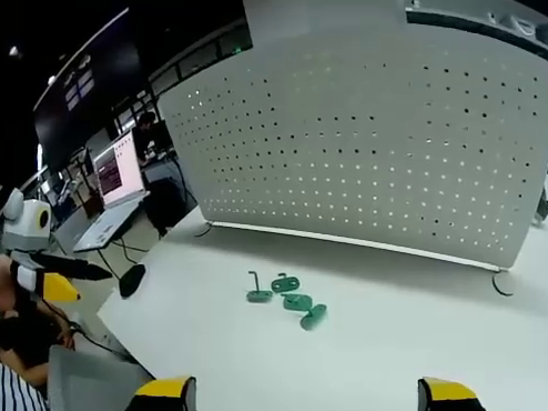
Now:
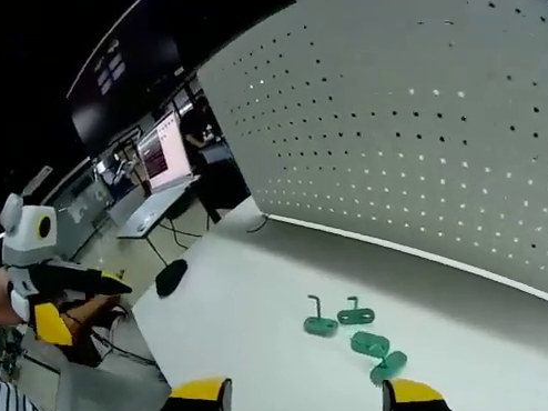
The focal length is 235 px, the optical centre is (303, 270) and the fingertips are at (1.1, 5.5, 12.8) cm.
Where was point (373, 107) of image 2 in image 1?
[307, 129]
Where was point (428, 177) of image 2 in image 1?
[348, 179]
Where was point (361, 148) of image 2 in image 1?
[292, 162]
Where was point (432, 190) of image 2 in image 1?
[351, 189]
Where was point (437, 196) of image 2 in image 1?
[355, 193]
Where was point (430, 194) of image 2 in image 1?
[350, 193]
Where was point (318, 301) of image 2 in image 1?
[256, 275]
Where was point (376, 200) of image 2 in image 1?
[309, 201]
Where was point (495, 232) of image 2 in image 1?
[404, 215]
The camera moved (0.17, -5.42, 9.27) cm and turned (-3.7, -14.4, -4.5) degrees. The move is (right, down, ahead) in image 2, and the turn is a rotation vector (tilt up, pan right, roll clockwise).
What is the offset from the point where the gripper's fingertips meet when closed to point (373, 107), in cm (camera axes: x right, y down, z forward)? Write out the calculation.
Same point in image 1: (307, 129)
Lens distortion: too large to triangulate
Depth by eye: about 20.6 cm
Right of the camera: about 7.7 cm
Down from the camera: about -18.1 cm
Offset = (right, down, depth) - fingertips = (7.7, -18.1, 20.6) - (1.1, 5.5, 12.8) = (6.6, -23.6, 7.8) cm
Between the fingers? no
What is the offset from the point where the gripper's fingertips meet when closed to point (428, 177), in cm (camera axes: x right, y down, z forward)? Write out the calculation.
Same point in image 1: (348, 179)
Lens distortion: too large to triangulate
Depth by eye: about 22.8 cm
Right of the camera: about 14.4 cm
Down from the camera: about -10.8 cm
Offset = (right, down, depth) - fingertips = (14.4, -10.8, 22.8) - (1.1, 5.5, 12.8) = (13.3, -16.3, 10.0) cm
Between the fingers? no
